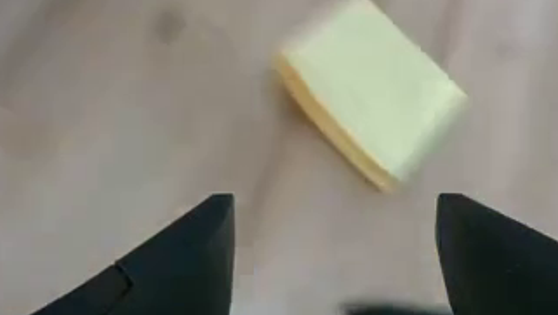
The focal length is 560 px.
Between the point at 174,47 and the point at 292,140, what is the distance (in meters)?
0.06

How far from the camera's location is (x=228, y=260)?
9.8cm

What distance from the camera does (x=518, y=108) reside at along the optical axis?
0.931ft

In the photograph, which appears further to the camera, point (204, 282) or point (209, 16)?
point (209, 16)

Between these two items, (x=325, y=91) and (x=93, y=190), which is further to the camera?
(x=325, y=91)

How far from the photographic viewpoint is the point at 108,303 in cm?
6.5

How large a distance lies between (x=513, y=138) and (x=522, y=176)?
0.066 ft

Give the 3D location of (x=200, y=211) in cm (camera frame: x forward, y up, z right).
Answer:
(9.6, -0.9, -1.3)

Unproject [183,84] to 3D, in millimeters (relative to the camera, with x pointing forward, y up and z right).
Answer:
(231, 30, -39)

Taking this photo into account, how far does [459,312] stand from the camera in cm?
9.6

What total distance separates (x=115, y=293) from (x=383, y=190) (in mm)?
185

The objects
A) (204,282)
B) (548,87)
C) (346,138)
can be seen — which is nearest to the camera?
(204,282)

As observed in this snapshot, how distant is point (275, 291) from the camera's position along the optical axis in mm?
209

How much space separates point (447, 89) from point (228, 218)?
0.20m

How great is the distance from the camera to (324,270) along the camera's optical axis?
218mm

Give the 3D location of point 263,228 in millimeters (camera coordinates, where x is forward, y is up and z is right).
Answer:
(217, -27, -6)

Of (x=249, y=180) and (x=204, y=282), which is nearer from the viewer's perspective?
(x=204, y=282)

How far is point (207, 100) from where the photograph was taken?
0.759ft

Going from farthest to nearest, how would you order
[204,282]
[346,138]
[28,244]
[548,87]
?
[548,87]
[346,138]
[28,244]
[204,282]

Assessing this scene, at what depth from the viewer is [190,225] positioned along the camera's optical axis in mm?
90

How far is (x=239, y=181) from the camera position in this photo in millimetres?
222

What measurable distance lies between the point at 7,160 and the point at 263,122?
0.10 m
